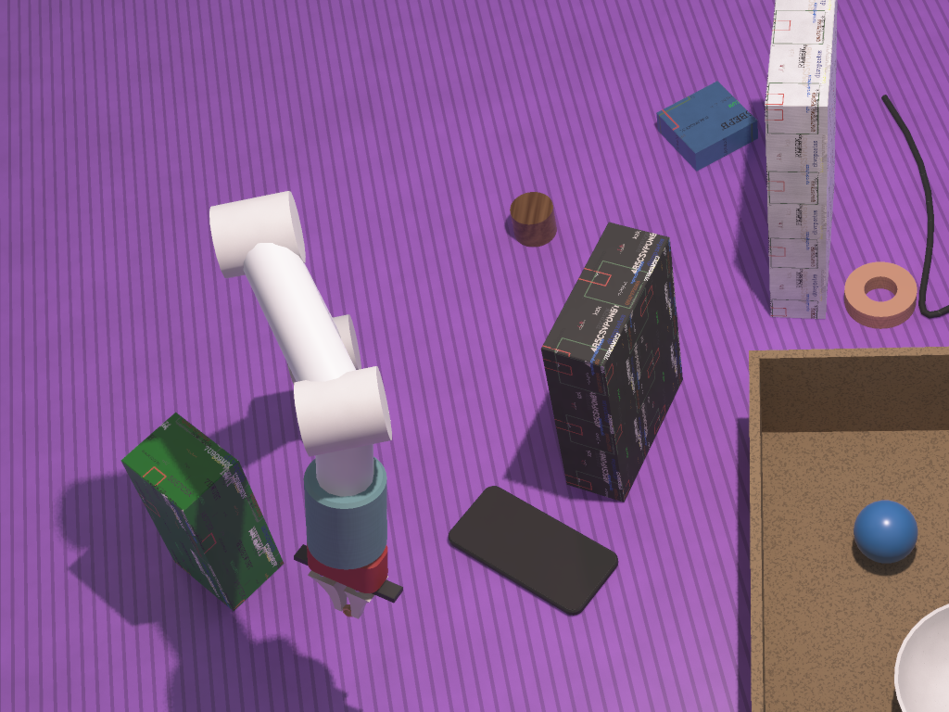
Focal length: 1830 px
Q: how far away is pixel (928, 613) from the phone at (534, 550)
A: 0.36 metres
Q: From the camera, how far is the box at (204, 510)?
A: 1.59 metres
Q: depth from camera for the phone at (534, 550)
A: 1.69 metres
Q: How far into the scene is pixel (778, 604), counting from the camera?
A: 1.62 metres
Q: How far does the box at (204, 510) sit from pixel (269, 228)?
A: 0.30 metres
